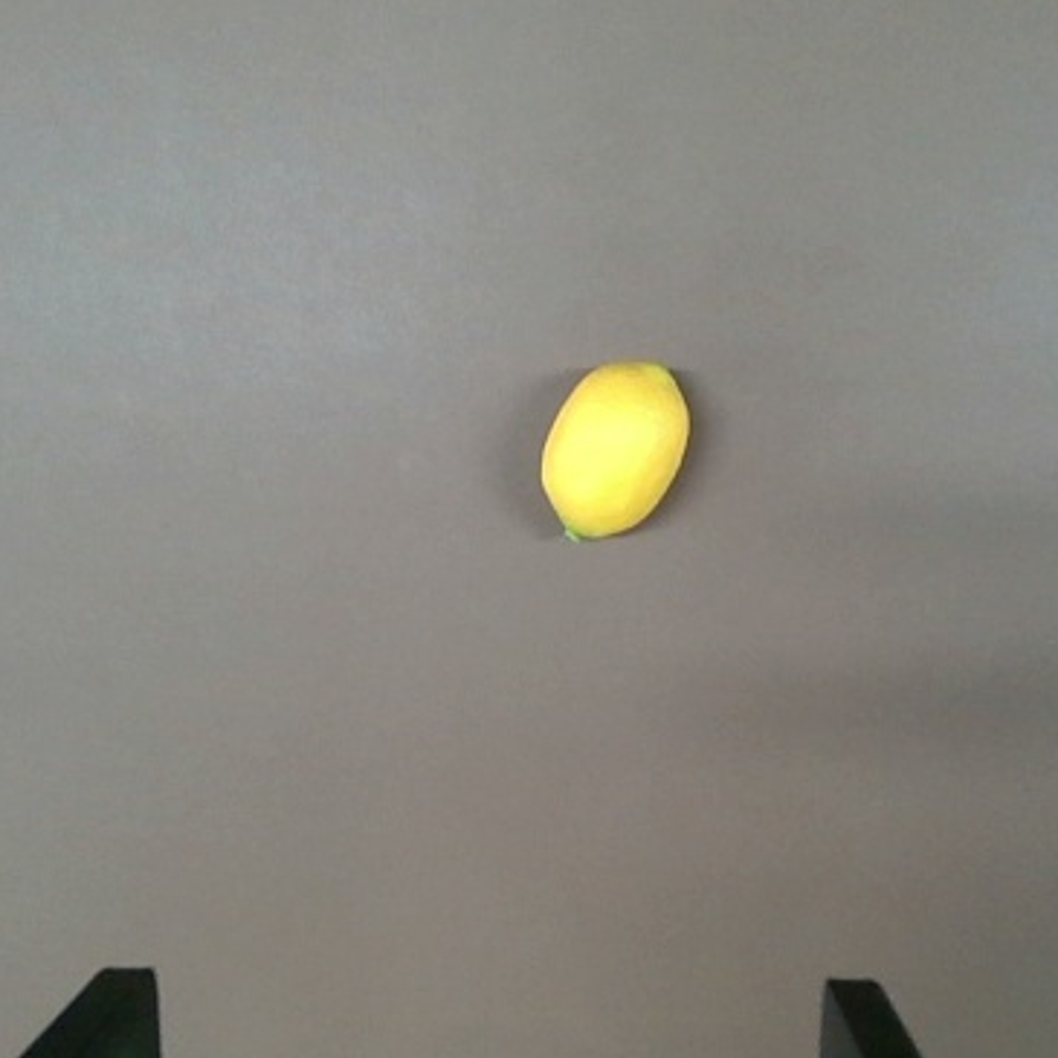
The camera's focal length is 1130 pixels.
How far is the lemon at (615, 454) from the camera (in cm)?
53.1
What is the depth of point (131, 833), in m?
0.629
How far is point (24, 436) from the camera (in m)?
0.585
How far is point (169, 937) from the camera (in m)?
0.641
